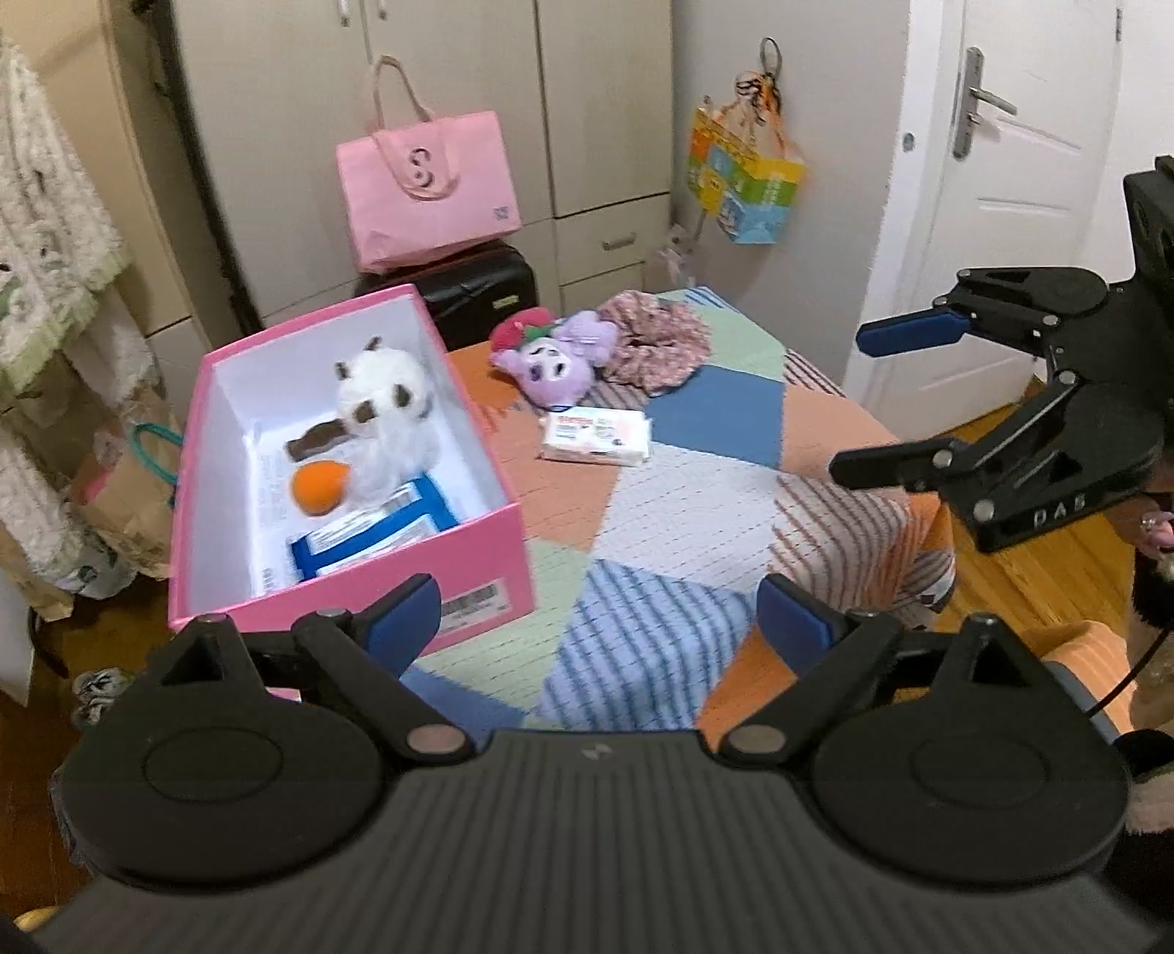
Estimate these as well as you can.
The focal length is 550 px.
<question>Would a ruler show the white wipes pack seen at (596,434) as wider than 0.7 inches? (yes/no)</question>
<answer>Yes.</answer>
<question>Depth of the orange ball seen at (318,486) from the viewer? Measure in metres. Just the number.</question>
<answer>0.378</answer>
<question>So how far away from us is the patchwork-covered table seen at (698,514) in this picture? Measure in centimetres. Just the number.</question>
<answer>39.2</answer>
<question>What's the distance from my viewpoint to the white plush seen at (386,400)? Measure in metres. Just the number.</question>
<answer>0.418</answer>
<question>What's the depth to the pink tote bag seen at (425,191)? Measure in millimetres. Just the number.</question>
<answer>882</answer>
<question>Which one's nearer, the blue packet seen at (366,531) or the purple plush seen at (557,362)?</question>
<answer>blue packet</answer>
